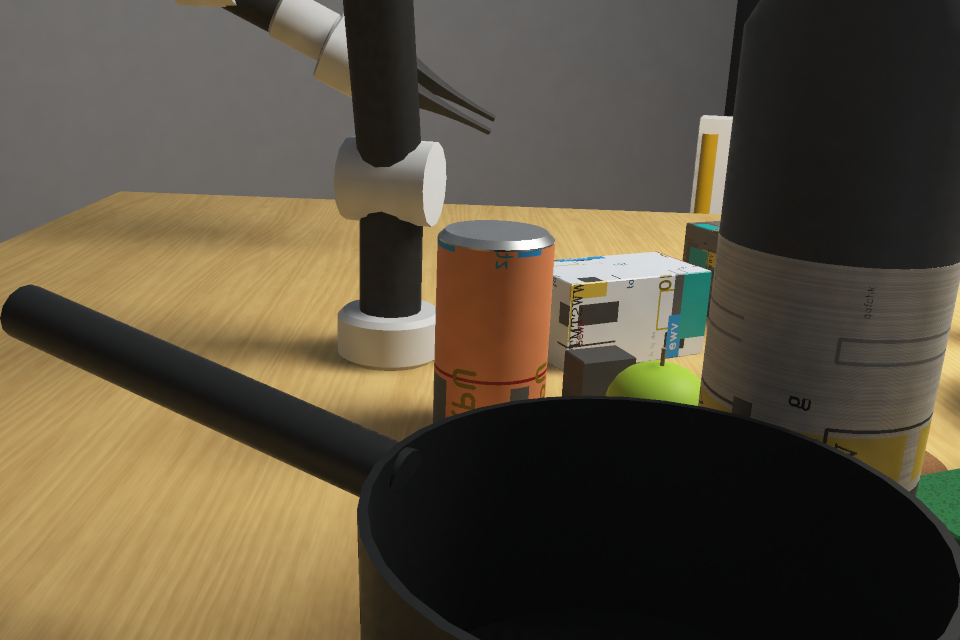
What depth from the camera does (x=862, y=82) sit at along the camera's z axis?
290 mm

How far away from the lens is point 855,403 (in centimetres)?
32.0

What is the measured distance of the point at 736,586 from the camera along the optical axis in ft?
1.13

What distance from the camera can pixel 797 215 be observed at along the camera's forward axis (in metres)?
0.31

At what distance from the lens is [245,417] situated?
307 mm

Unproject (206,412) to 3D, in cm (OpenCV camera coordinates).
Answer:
(-9.5, 3.2, 31.3)

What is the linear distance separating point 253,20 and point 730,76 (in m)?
4.40

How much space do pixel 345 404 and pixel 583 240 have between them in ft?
1.86

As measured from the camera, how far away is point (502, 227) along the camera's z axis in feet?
1.69

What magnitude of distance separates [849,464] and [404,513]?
0.15 meters

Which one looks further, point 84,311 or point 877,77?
point 84,311

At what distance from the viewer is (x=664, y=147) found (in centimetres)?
472.2

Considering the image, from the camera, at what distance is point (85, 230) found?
1.02m

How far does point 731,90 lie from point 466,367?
15.516ft

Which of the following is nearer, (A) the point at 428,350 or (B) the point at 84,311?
(B) the point at 84,311

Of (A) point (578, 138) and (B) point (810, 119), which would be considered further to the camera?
(A) point (578, 138)

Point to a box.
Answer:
(628, 306)

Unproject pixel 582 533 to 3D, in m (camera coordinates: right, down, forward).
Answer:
(0.041, 0.085, 0.358)
